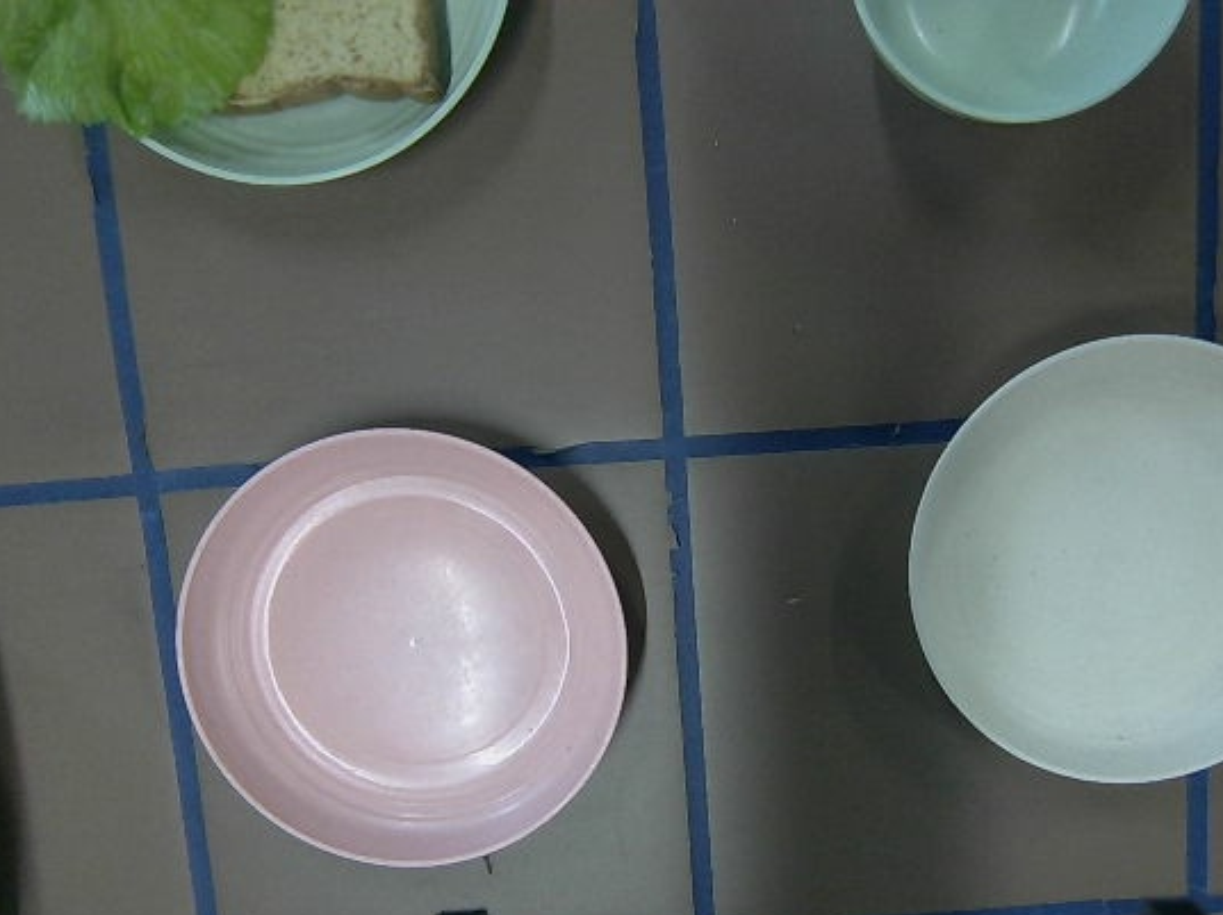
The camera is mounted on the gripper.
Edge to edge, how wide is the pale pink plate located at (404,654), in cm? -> The pale pink plate located at (404,654) has a width of 20.5 centimeters.
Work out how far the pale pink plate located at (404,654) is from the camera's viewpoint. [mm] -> The distance from the camera to the pale pink plate located at (404,654) is 501 millimeters.
